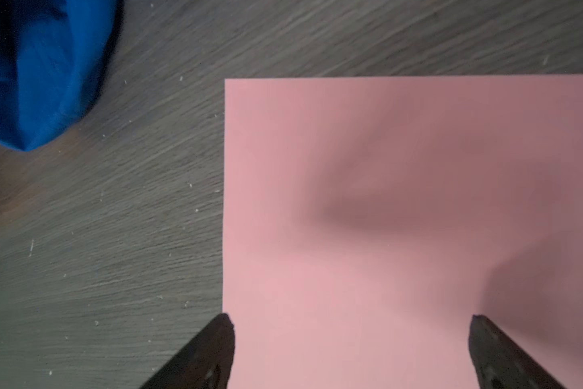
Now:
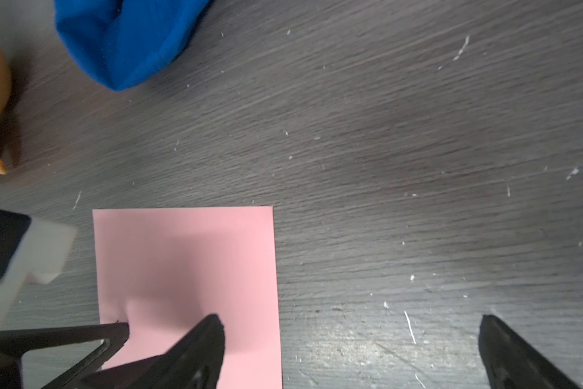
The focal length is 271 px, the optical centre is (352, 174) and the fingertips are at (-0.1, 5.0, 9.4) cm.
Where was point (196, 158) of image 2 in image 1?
[119, 210]
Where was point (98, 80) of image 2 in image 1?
[4, 143]
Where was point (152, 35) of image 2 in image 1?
[53, 91]
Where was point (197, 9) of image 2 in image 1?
[91, 60]
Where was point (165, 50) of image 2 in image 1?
[65, 108]
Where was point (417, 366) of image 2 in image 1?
out of view
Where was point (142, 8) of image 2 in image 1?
[37, 65]
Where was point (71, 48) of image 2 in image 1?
out of view
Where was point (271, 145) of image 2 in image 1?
[179, 198]
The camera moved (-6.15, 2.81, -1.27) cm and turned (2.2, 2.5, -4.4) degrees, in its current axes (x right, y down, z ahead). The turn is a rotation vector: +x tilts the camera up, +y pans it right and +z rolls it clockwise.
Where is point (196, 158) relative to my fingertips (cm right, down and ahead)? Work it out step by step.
In image 1: (119, 210)
Lens distortion: small
Corrected for the turn = (119, 210) rotated by (-2.2, -2.5, 4.4) degrees = (94, 203)
Disparity in x = 94 - 196 = -102 px
Pixels from centre = 94 - 352 = -258 px
Depth = (focal length · move right - pixels from centre · move ahead) / disparity = (271 · (-6.15) - (-258) · (-1.27)) / (-102) = (-1666.65 - 327.66) / (-102) = -1994.31 / (-102) = 19.6 cm
Right of the camera ≈ -11.2 cm
Down from the camera ≈ -1.0 cm
From the fingertips = (right, down, depth) - fingertips = (-11.2, -1.0, 19.6) - (-0.1, 5.0, 9.4) = (-11.1, -6.0, 10.2) cm
Between the fingers? no
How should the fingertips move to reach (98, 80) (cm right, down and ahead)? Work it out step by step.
In image 1: (4, 143)
Lens distortion: small
Corrected for the turn = (4, 143) rotated by (-2.2, -2.5, 4.4) degrees = (-24, 123)
Disparity in x = -24 - 98 = -122 px
Pixels from centre = -24 - 352 = -376 px
Depth = (focal length · move right - pixels from centre · move ahead) / disparity = (271 · (-6.15) - (-376) · (-1.27)) / (-122) = (-1666.65 - 477.52) / (-122) = -2144.17 / (-122) = 17.6 cm
Right of the camera ≈ -16.5 cm
Down from the camera ≈ -5.8 cm
From the fingertips = (right, down, depth) - fingertips = (-16.5, -5.8, 17.6) - (-0.1, 5.0, 9.4) = (-16.4, -10.8, 8.2) cm
Between the fingers? no
